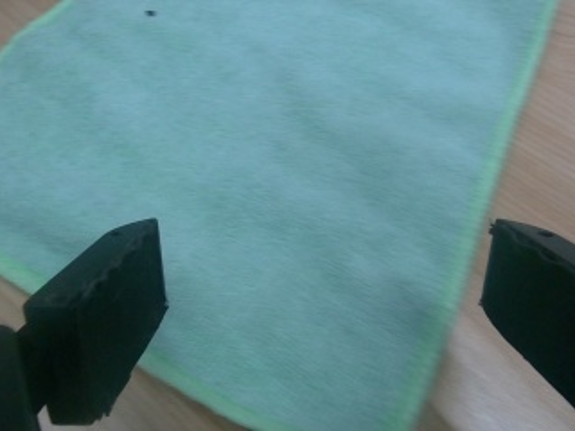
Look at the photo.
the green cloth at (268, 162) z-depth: 163 millimeters
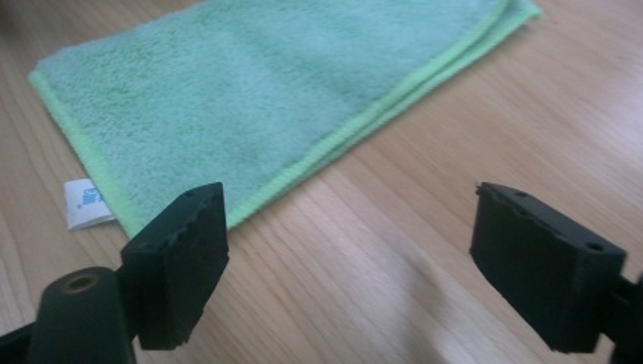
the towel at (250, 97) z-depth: 162 millimeters
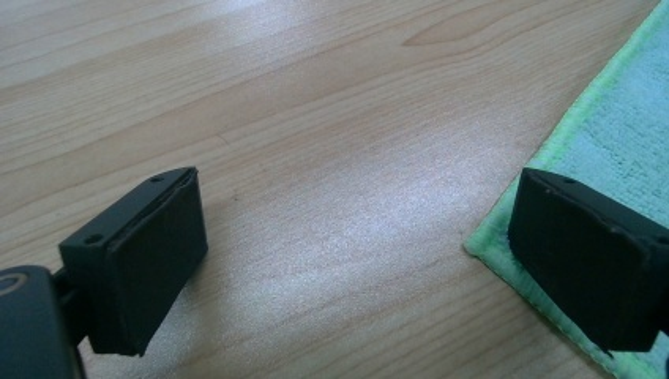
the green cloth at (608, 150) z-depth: 103 millimeters
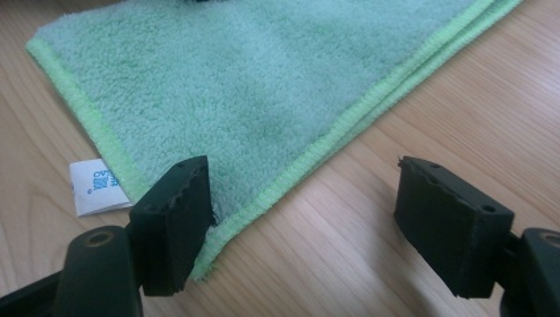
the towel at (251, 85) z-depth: 114 millimeters
